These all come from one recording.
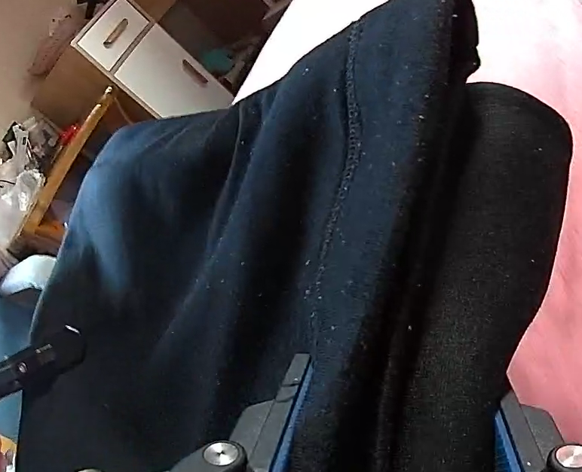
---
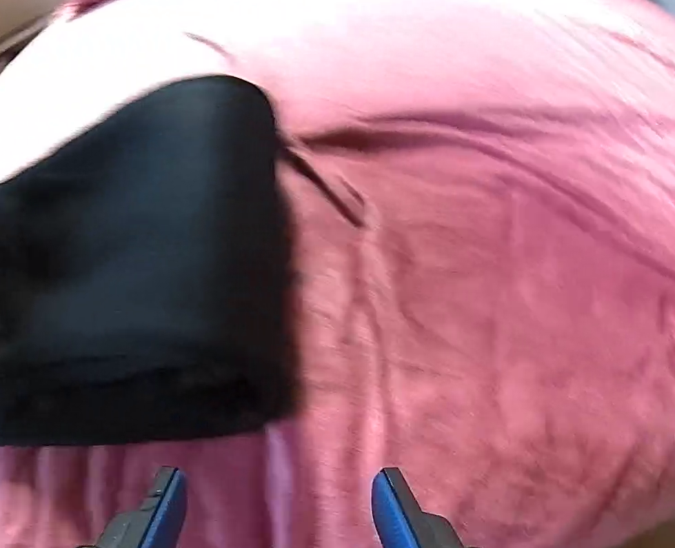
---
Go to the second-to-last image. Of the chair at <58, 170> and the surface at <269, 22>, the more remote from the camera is the surface at <269, 22>.
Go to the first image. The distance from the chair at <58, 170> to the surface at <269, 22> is 3.0 feet.
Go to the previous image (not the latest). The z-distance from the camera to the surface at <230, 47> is 6.3 feet.
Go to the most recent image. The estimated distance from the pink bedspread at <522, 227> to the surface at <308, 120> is 0.5 feet.
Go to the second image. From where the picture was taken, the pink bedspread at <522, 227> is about 0.7 feet away.
